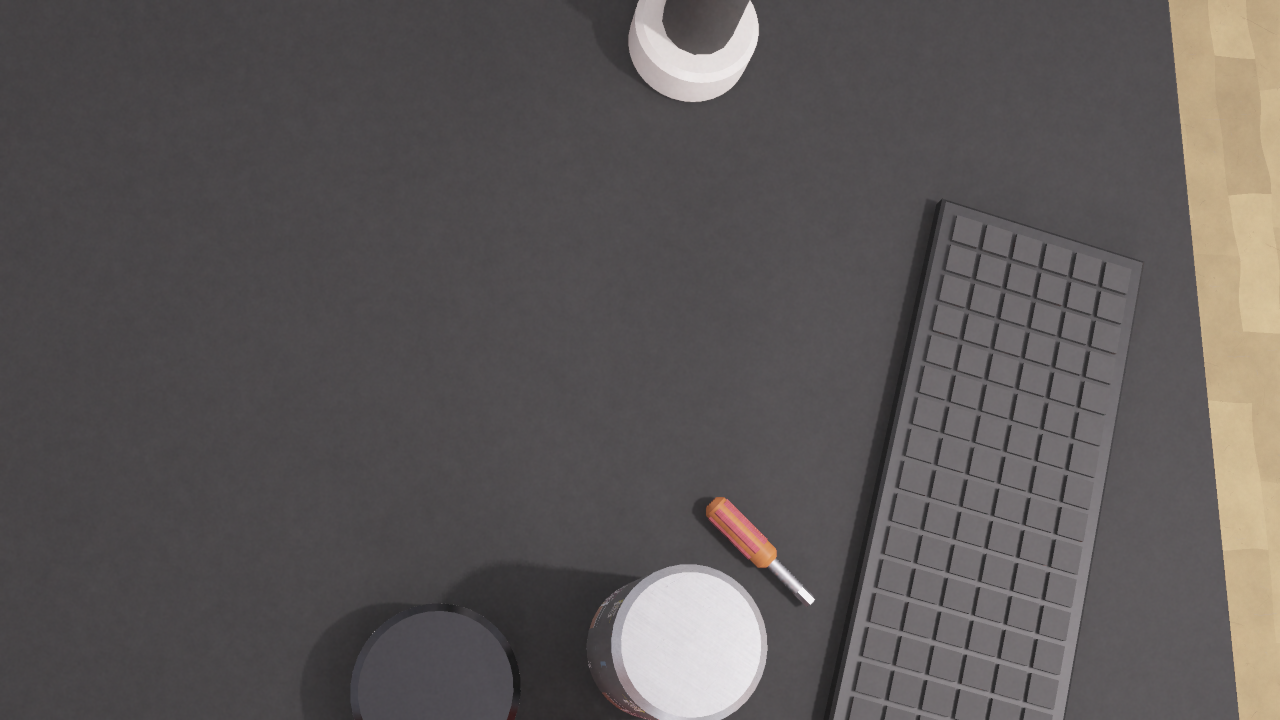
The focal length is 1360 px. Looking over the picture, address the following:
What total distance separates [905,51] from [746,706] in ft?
1.333

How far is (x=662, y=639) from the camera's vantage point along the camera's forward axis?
627mm

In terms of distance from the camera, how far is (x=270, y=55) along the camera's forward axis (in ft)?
2.550

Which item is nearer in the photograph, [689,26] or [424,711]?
[424,711]

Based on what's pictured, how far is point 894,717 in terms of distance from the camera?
72.9 cm

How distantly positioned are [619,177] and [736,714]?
0.310 m

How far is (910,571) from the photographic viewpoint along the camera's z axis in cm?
75.2

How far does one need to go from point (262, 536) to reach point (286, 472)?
0.117 feet

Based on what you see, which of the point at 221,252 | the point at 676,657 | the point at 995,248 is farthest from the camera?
the point at 995,248

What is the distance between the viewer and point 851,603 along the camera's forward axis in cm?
75.0

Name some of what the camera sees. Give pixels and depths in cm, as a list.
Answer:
- can (678,645): 62.8 cm
- keyboard (989,478): 76.8 cm

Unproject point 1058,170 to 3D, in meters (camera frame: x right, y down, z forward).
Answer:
(0.258, -0.117, 0.837)

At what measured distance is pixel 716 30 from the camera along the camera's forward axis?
0.751 m

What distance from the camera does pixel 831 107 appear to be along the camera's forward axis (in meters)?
0.823

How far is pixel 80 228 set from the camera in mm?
739

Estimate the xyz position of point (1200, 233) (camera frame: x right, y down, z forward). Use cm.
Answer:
(69.5, -15.7, 168.5)

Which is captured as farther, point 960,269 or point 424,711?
point 960,269

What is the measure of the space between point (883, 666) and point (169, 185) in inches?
18.61
